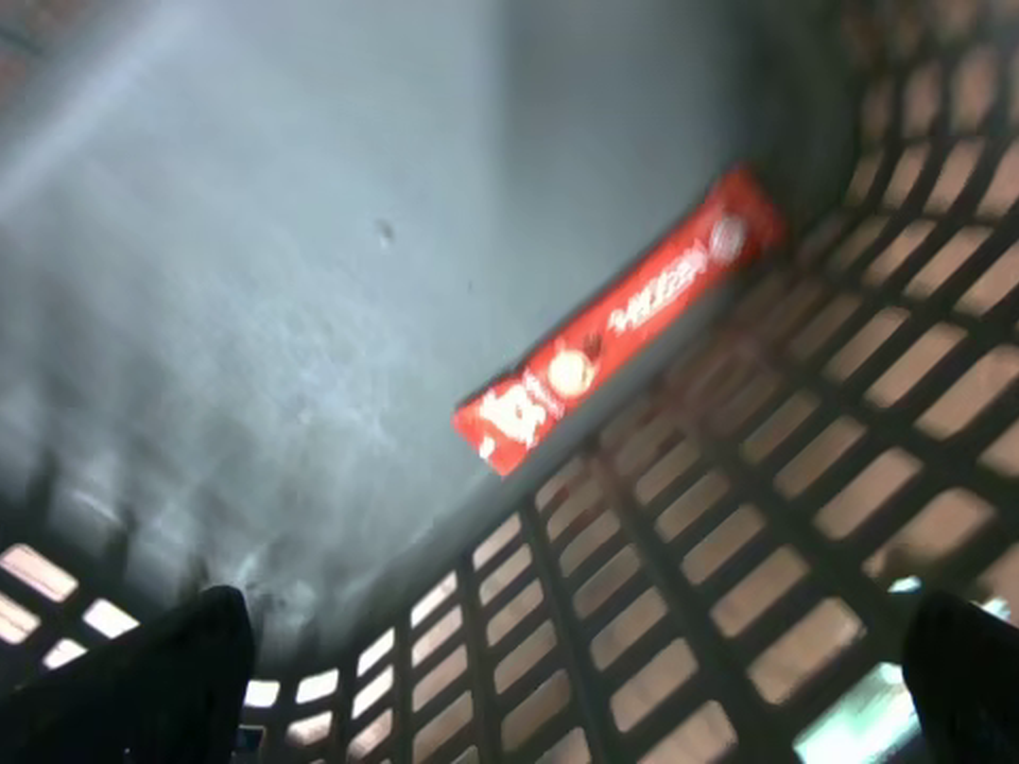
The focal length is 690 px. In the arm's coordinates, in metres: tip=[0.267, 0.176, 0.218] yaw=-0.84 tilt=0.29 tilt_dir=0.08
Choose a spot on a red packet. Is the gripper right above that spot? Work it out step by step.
Red packet: pixel (506, 421)
Going straight down, the gripper lands at: (485, 357)
Offset right in the picture ≈ 0.007 m
Offset up in the picture ≈ -0.027 m
Picture right, in the arm's axes = (cos(yaw), sin(yaw)) = (cos(-0.84), sin(-0.84)) = (0.667, -0.745)
Picture up, in the arm's axes = (-sin(yaw), cos(yaw)) = (0.745, 0.667)
Move = offset right × picture right + offset up × picture up = 0.007 × (0.667, -0.745) + (-0.027) × (0.745, 0.667) = (-0.015, -0.023) m
Target = tip + move = (0.267, 0.176) + (-0.015, -0.023) = (0.252, 0.153) m
Distance to move = √((-0.015)² + (-0.023)²) = 0.027 m
Lined up (within 0.02 m)? 0.027 ≥ 0.02, so no
